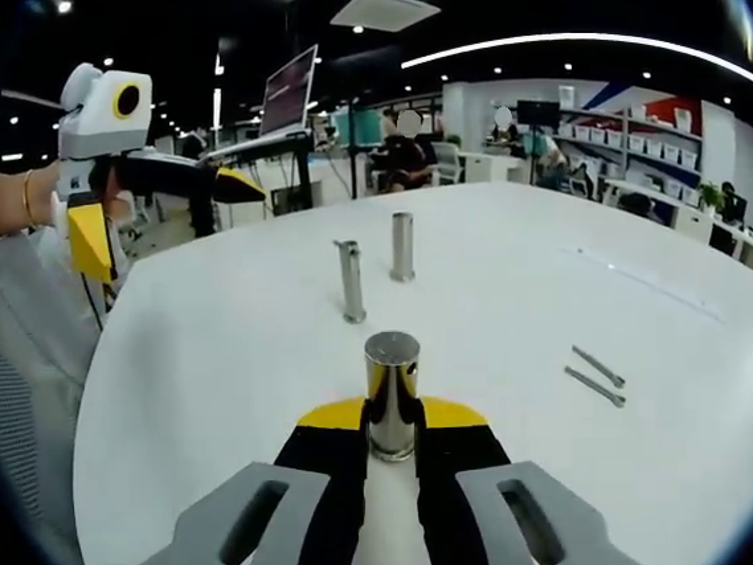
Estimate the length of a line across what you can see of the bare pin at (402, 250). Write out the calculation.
Real size ~ 6.7 cm
Edges: (402, 212), (402, 281)
Size in pixels = 281 - 212 = 69 px
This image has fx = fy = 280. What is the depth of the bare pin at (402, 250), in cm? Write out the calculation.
Distance from the camera = focal length * real size / size in pixels = 280 * 6.7 / 69 = 27.2 cm
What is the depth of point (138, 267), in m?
0.35
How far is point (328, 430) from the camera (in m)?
0.08
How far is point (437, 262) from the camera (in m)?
0.31
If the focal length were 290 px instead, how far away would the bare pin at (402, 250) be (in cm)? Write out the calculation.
Distance from the camera = focal length * real size / size in pixels = 290 * 6.7 / 69 = 28.2 cm
